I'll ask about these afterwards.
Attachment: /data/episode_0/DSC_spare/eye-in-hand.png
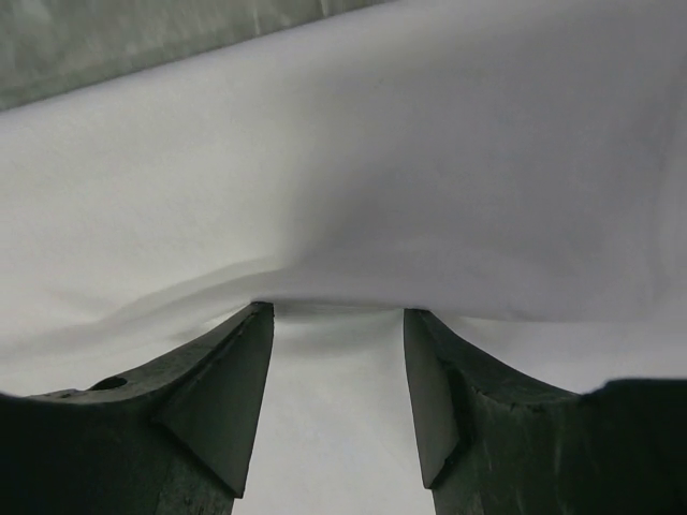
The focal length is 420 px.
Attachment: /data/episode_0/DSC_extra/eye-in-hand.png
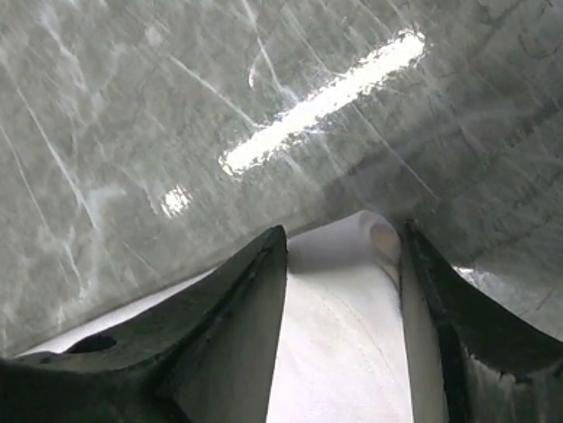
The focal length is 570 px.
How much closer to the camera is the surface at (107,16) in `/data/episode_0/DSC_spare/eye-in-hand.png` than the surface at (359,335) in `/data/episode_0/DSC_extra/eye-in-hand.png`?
5.5 cm
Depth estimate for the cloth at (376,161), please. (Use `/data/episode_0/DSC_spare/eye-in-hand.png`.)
13.0 cm
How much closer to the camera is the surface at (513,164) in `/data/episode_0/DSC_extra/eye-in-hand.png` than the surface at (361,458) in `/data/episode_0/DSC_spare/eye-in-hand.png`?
6.8 cm
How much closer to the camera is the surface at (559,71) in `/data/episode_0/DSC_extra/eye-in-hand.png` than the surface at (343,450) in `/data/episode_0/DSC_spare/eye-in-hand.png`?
8.0 cm
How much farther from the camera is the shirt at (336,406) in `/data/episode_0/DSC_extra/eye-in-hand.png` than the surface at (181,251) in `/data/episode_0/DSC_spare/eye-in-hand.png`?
3.8 cm
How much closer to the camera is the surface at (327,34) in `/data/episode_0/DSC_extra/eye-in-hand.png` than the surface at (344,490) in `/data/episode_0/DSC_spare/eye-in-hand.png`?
7.0 cm
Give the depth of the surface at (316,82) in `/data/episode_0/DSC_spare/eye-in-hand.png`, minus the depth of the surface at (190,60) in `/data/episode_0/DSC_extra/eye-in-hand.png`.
-4.0 cm
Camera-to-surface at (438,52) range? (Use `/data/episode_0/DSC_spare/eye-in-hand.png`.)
11.2 cm
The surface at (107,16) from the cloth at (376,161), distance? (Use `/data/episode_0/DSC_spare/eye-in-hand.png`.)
8.4 cm
